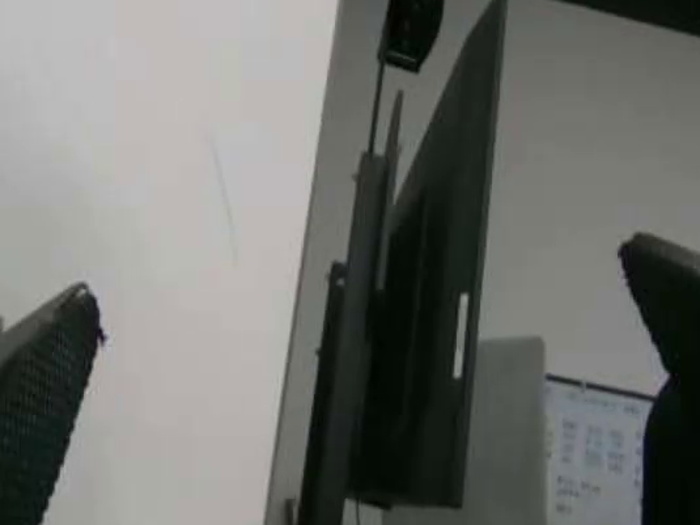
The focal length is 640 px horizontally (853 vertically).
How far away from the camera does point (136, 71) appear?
2.796ft

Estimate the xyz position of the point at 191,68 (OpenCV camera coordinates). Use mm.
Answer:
(-215, -200, 854)

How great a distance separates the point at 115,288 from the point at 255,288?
0.184 metres

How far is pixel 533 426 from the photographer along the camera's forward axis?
1.564 metres

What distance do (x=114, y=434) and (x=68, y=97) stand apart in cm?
34.9

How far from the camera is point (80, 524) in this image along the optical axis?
2.562 feet

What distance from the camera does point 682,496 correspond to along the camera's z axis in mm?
1170

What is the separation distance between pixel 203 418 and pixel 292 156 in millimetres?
279

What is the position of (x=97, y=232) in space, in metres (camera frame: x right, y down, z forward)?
(-0.331, -0.030, 0.820)

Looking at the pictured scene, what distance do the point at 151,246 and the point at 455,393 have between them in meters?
0.410

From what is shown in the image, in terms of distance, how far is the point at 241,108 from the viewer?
847 mm

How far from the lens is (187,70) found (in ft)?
2.800

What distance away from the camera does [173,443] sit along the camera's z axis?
797 mm

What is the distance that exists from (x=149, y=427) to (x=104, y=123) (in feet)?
1.025

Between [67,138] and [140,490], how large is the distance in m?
0.366

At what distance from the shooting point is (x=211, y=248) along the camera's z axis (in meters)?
0.821

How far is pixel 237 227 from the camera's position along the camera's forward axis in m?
0.826

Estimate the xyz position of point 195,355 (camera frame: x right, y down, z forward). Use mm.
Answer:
(-195, 89, 808)
